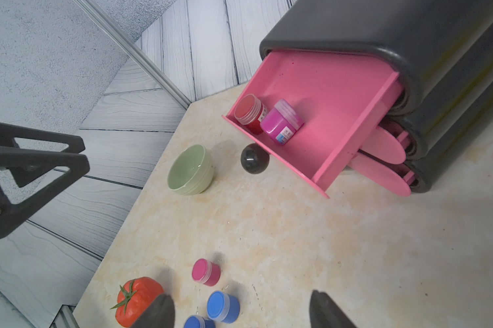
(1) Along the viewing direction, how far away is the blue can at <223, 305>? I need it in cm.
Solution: about 28.6 centimeters
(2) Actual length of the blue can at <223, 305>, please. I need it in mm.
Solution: about 45 millimeters
